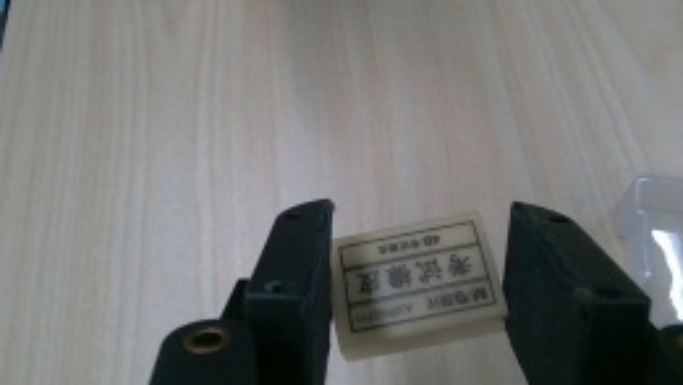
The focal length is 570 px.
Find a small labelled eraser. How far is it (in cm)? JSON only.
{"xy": [420, 299], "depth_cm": 9.9}
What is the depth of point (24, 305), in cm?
17.8
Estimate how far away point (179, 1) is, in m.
0.23
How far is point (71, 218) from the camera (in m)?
0.19
